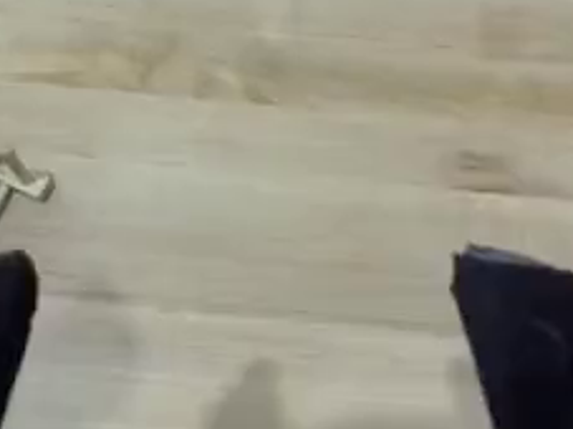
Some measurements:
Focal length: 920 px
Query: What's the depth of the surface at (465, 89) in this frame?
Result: 60.3 cm.
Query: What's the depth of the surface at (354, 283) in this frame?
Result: 56.8 cm.
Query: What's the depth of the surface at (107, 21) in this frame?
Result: 60.1 cm.
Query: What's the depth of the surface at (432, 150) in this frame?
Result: 59.2 cm.
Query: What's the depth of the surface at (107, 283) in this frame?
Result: 55.9 cm.
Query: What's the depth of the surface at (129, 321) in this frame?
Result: 55.4 cm.
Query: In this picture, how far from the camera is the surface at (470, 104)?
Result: 60.1 cm.
